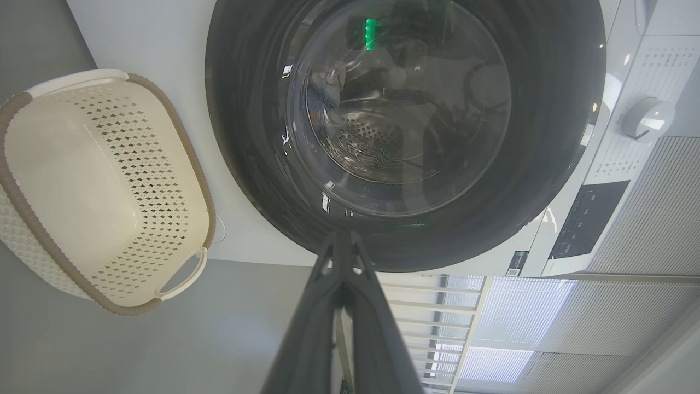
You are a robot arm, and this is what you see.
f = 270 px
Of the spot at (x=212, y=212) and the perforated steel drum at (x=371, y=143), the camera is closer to the perforated steel drum at (x=371, y=143).
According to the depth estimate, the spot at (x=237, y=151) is thirty-six centimetres from the camera.
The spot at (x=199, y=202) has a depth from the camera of forty-six centimetres.
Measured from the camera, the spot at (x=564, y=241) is thirty-nine centimetres away.
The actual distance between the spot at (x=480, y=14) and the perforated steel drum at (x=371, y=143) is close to twenty centimetres.
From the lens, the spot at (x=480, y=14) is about twenty-eight centimetres away.
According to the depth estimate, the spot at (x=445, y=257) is thirty-nine centimetres from the camera.
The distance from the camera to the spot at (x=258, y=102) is thirty-three centimetres.
